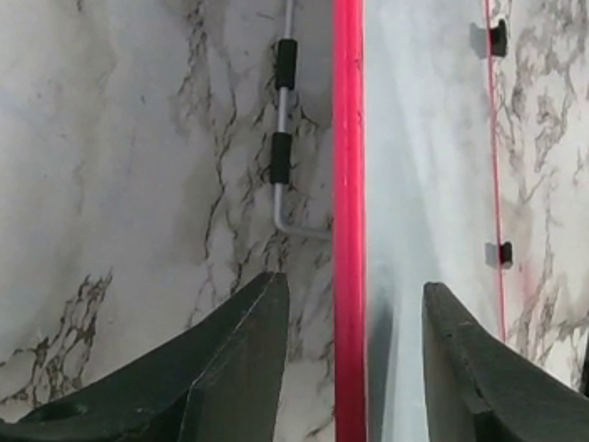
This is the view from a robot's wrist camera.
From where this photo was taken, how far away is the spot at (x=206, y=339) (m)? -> 0.106 meters
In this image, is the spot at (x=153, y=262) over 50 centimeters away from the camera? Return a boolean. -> false
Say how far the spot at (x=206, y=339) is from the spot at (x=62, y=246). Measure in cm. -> 19.2 centimeters
